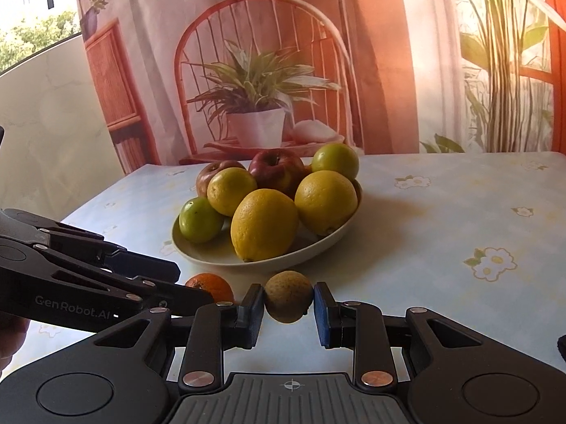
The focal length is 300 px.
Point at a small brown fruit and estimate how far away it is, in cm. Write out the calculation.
Location: (289, 302)
Edges: (289, 270), (289, 323)
Apparent span = 323 - 270 = 53 px
Physical span ≈ 2.4 cm
Distance from the camera = focal length * physical span / apparent span = 300 * 2.4 / 53 = 13.6 cm
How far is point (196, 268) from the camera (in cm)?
27.4
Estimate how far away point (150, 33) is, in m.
0.565
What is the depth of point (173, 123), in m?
0.696
